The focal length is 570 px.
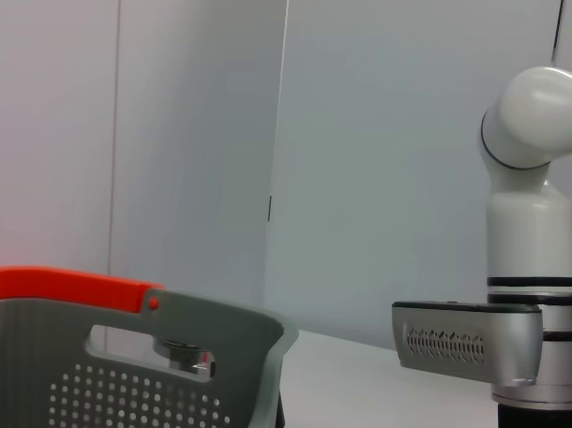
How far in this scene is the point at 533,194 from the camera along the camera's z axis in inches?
16.93

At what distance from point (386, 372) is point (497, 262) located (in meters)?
0.392

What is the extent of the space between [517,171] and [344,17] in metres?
0.501

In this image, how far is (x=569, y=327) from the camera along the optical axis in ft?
1.309

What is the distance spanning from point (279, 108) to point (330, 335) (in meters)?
0.372

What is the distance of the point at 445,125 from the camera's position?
840 millimetres

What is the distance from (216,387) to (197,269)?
1.062ft

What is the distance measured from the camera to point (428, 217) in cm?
86.2

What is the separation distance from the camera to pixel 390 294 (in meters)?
0.890

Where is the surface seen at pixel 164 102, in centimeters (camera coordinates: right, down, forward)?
(-13.1, -12.0, 61.8)

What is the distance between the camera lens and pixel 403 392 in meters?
0.722

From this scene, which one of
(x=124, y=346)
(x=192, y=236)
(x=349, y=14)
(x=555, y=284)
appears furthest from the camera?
(x=349, y=14)

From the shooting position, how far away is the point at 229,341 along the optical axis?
0.407m

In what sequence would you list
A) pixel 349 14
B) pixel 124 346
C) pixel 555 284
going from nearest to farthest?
1. pixel 555 284
2. pixel 124 346
3. pixel 349 14

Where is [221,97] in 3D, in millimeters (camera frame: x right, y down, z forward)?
(-82, -148, 730)

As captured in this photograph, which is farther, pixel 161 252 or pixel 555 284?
pixel 161 252

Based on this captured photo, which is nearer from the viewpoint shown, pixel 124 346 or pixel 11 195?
pixel 11 195

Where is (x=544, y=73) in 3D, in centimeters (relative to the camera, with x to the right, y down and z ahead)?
(18.1, -9.9, 40.7)

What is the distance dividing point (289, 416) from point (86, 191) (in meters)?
0.327

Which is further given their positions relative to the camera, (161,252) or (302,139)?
(302,139)

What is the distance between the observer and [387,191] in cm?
87.1

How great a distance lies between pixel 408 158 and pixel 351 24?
21.6cm

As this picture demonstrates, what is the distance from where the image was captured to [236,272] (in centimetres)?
83.7
